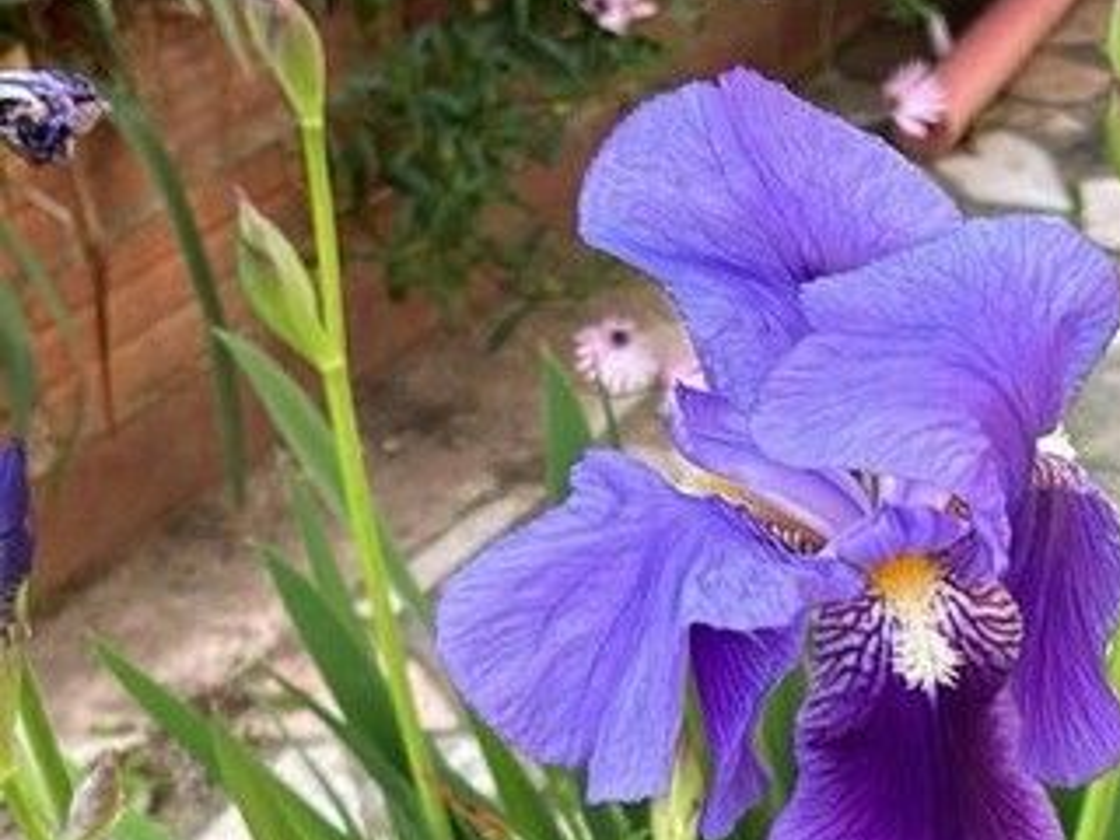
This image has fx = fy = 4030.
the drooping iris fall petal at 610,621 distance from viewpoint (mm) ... 599
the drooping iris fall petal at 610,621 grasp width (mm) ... 50
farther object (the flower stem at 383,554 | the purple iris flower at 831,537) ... flower stem
